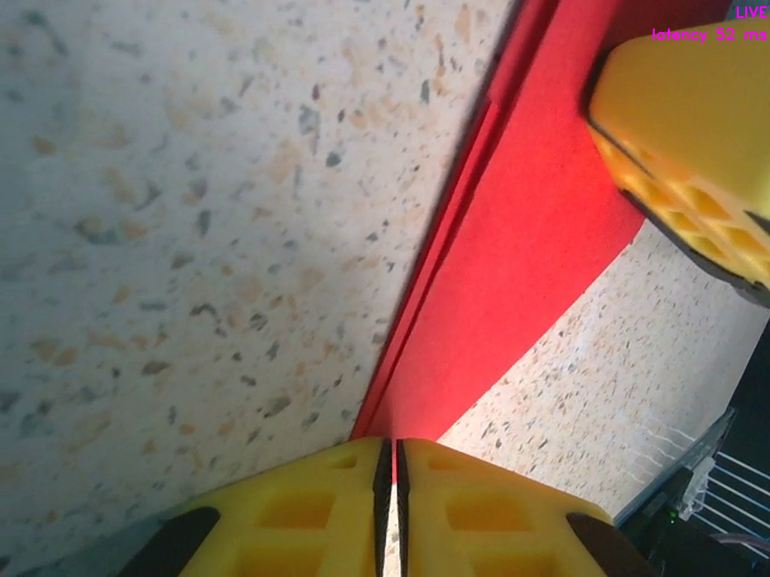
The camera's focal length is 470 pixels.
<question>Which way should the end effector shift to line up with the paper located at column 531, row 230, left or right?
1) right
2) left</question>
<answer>1)</answer>
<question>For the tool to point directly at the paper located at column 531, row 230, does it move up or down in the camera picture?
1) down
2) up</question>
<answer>2)</answer>
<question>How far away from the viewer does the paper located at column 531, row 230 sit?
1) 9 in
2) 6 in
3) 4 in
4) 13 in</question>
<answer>3)</answer>
